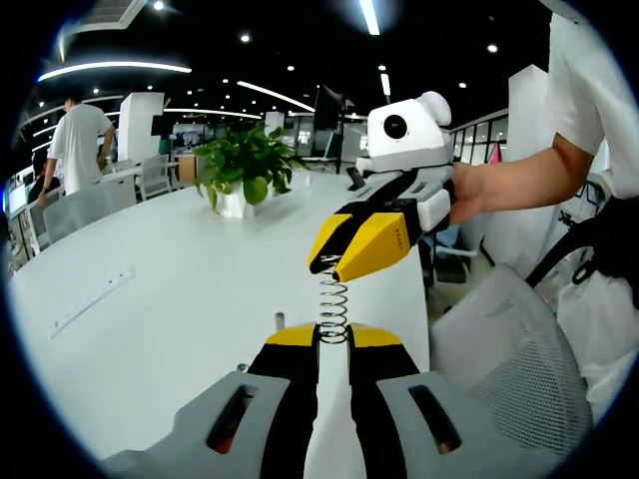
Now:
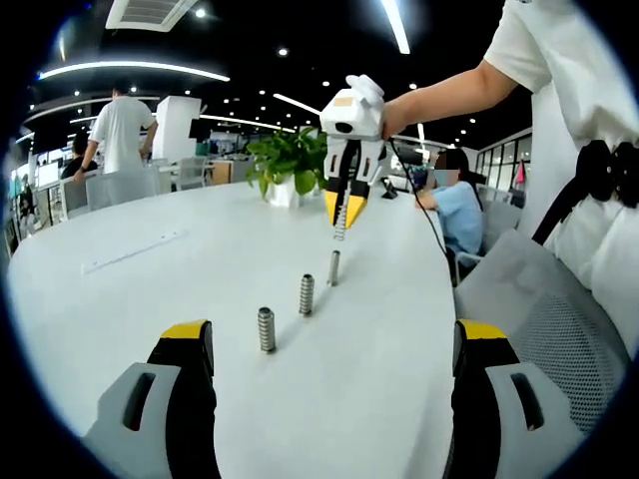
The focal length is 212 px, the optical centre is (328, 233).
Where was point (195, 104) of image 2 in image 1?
[158, 98]
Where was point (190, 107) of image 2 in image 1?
[152, 102]
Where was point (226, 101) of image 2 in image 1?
[189, 92]
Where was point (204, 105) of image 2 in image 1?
[167, 98]
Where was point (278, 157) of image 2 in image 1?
[223, 164]
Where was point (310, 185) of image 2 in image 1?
[261, 193]
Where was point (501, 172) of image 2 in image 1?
[474, 151]
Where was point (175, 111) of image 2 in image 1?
[138, 108]
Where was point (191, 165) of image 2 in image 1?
[155, 164]
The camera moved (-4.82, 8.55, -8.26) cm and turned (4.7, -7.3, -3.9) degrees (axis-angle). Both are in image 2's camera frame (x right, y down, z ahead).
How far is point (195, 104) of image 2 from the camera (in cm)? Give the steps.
In image 1: (158, 98)
Lens distortion: too large to triangulate
Estimated depth ≈ 413.4 cm
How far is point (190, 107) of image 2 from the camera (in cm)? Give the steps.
In image 1: (152, 102)
Lens distortion: too large to triangulate
Estimated depth ≈ 405.6 cm
